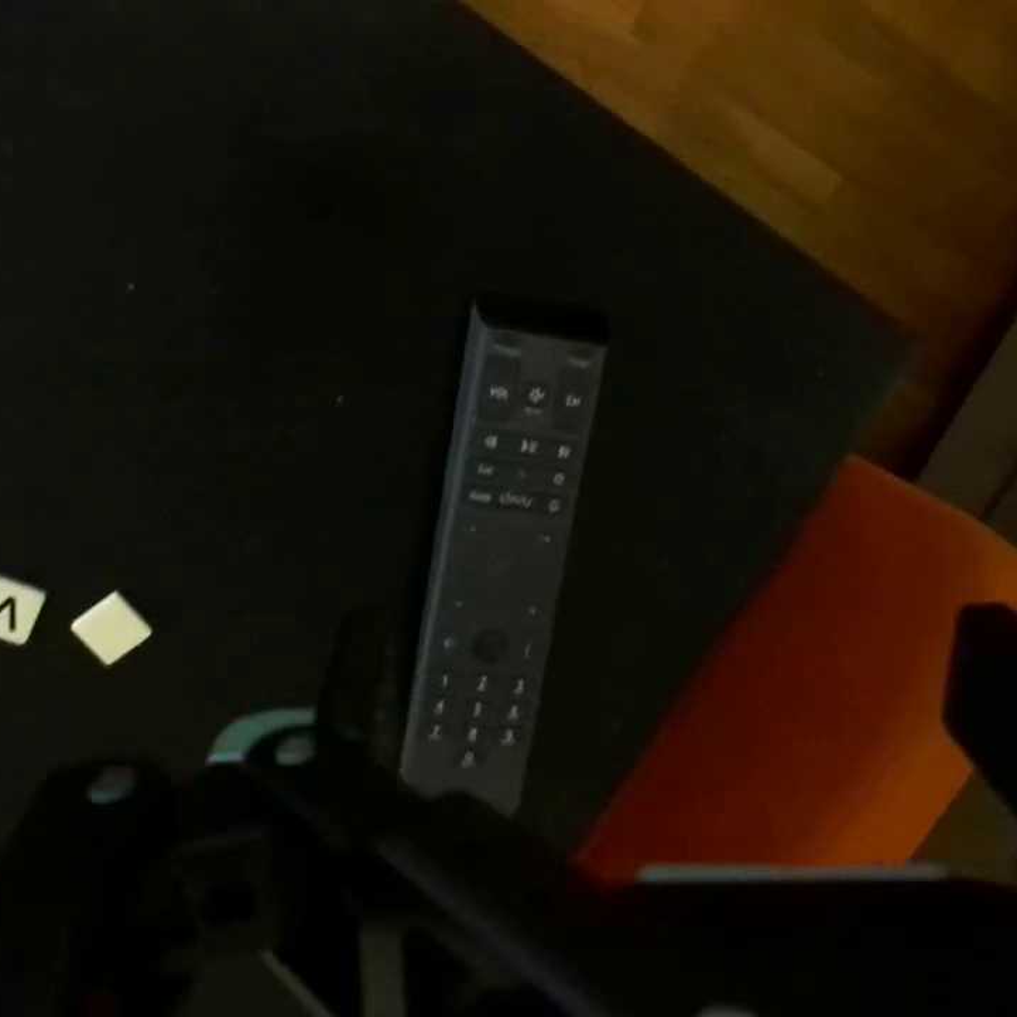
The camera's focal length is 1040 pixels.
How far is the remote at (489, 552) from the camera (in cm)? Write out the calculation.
Real span ~ 4.4 cm
Opposite edges: (435, 544), (563, 564)
Span in pixels = sqrt((563 - 435)**2 + (564 - 544)**2) = 130 px
Depth = focal length * real span / span in pixels = 1040 * 4.4 / 130 = 35.2 cm
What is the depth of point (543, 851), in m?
0.091
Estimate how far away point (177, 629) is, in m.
0.355
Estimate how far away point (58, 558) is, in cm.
33.8
